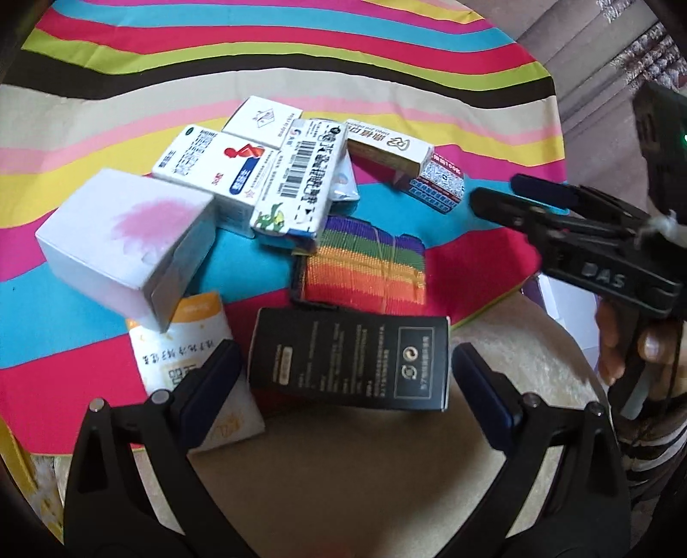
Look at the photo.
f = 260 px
How much extra depth does the spot at (517,268) have over the black box @ (350,365)? Round it.
~15 centimetres
how far away is the black box @ (350,365) from the spot at (499,435)
Round it.
~6 centimetres
Between the spot at (207,279) and the spot at (403,191), how far is it? Round it.
~17 centimetres
Where along the depth axis is the spot at (220,221), counting from the camera? Round it.
~14 centimetres
